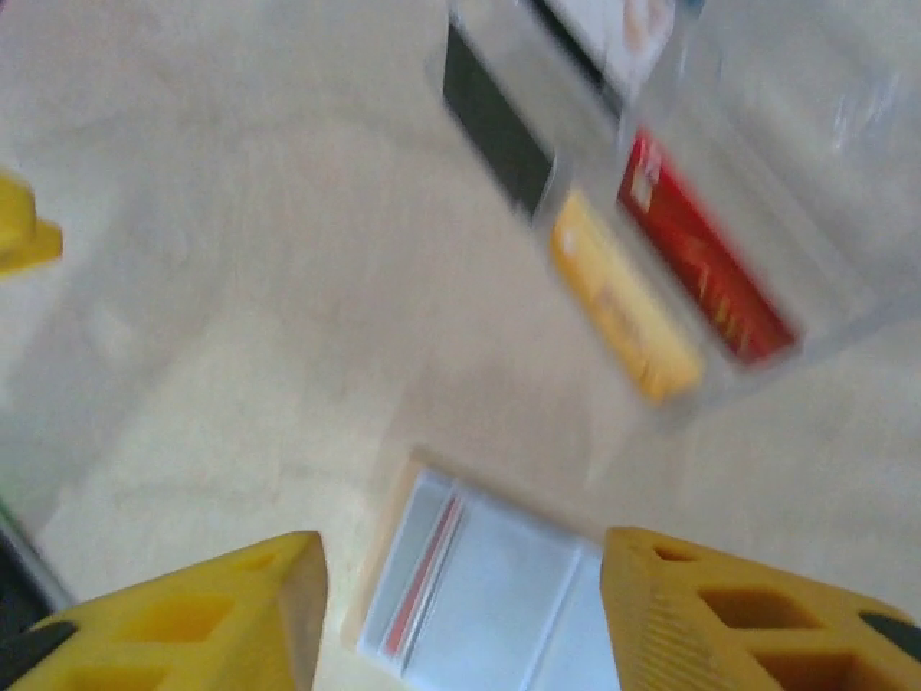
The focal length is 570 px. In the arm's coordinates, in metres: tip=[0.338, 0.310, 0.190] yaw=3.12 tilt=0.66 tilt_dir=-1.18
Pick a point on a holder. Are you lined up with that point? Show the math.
Holder: pixel (497, 605)
Spot straight below the gripper: (576, 474)
Offset right in the image ≈ -0.037 m
Offset up in the image ≈ -0.058 m
Image right, in the arm's axes = (cos(yaw), sin(yaw)) = (cos(3.12), sin(3.12)) = (-1.000, 0.022)
Image up, in the arm's axes = (-sin(yaw), cos(yaw)) = (-0.022, -1.000)
Move = offset right × image right + offset up × image up = -0.037 × (-1.000, 0.022) + (-0.058) × (-0.022, -1.000) = (0.038, 0.057) m
Target = tip + move = (0.338, 0.310) + (0.038, 0.057) = (0.376, 0.367) m
Distance to move = √(0.038² + 0.057²) = 0.069 m
Lined up (within 0.02 m)? 0.069 ≥ 0.02, so no
